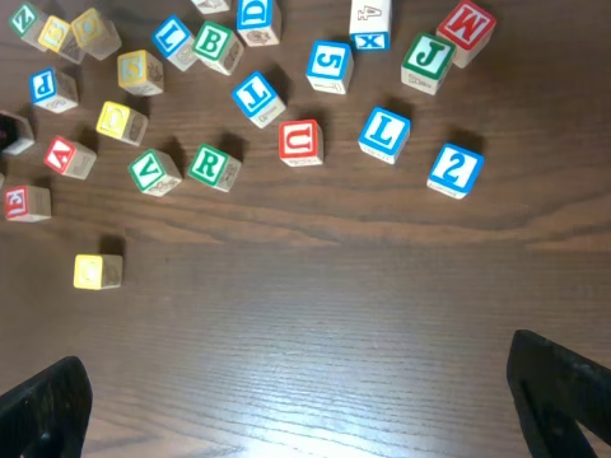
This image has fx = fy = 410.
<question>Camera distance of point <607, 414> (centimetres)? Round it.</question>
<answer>Looks like 7 centimetres.</answer>
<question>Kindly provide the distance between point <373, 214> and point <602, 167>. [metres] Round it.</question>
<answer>approx 0.17 metres</answer>
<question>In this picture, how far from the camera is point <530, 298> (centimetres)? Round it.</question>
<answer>31 centimetres from the camera.</answer>
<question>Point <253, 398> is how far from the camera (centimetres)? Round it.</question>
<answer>Around 35 centimetres.</answer>
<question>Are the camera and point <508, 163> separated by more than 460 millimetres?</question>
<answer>no</answer>
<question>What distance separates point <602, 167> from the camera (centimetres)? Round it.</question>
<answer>Around 31 centimetres.</answer>
